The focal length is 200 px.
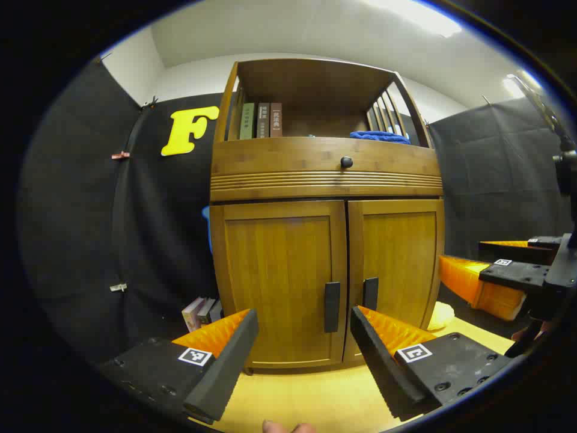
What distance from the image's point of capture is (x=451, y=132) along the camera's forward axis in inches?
35.27

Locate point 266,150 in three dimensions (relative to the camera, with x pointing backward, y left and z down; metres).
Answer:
(-0.397, 0.049, -0.165)

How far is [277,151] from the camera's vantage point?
0.397 m

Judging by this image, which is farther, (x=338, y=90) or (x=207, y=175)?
(x=207, y=175)

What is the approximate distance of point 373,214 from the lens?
393 millimetres

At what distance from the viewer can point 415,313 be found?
39.0cm

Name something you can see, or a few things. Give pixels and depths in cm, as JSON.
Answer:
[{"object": "honey-brown wooden double-door shoe cabinet", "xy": [326, 252], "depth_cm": 39.4}]

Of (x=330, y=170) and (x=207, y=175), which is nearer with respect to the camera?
(x=330, y=170)

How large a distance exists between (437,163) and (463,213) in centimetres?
80.3

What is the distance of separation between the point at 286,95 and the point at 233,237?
71.2 centimetres

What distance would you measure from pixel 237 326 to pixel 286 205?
29.9 cm

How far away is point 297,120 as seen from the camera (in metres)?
0.789

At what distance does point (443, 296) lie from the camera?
0.725 metres

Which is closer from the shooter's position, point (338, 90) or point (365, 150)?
point (365, 150)

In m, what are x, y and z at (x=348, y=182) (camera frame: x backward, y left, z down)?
(-0.393, -0.128, -0.084)

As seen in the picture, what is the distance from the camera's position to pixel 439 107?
100.4cm

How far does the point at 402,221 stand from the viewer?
395 mm

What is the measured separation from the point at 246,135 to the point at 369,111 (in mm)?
634
